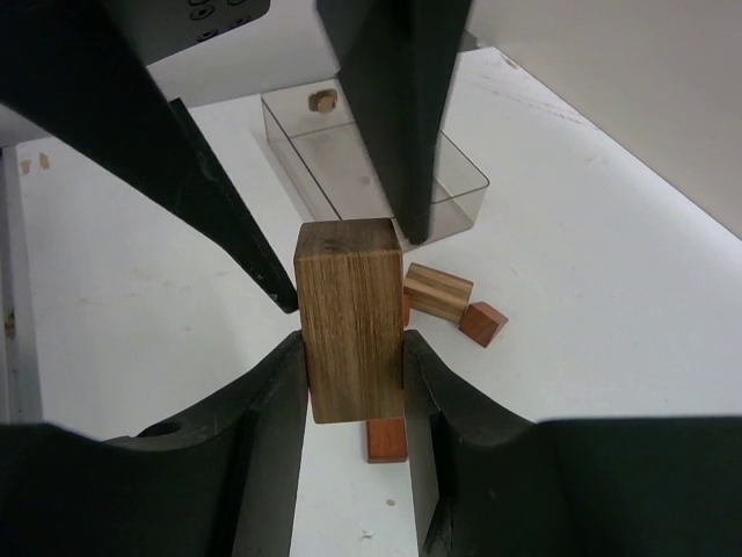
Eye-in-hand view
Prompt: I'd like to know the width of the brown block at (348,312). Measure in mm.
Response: 30 millimetres

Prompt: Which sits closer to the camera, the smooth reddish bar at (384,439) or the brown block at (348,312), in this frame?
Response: the brown block

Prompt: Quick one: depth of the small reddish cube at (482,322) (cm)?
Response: 38.5 centimetres

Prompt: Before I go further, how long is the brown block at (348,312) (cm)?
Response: 6.5 centimetres

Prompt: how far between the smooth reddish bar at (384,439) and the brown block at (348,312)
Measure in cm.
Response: 22.8 centimetres

